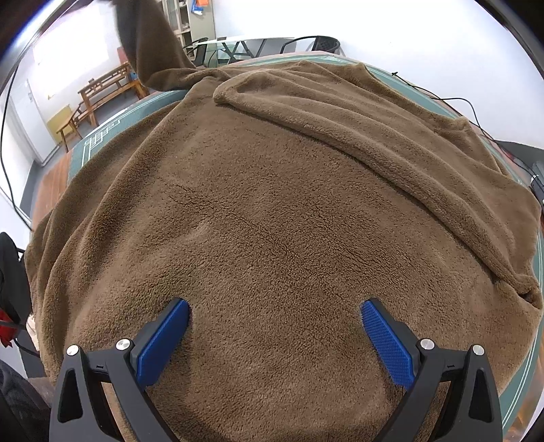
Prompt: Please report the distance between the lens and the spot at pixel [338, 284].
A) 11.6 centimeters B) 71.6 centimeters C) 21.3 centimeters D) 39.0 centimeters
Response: A)

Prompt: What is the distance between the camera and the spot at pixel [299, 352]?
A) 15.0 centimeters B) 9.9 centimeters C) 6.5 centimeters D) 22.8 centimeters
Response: B)

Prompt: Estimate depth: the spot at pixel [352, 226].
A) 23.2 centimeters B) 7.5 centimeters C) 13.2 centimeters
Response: C)

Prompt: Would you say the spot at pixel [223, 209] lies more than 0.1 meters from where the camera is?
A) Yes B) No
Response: A)

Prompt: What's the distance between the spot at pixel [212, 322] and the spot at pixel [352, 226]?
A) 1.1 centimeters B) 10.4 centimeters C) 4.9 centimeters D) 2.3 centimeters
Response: B)

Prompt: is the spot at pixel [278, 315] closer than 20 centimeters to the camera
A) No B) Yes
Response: B)

